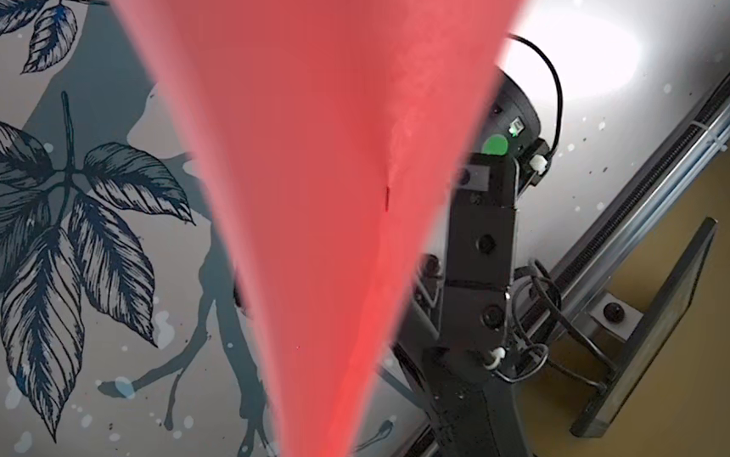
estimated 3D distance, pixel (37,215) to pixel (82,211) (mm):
47
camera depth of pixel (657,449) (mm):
918
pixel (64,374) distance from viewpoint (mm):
635
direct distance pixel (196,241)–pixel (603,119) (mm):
495
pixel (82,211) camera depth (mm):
597
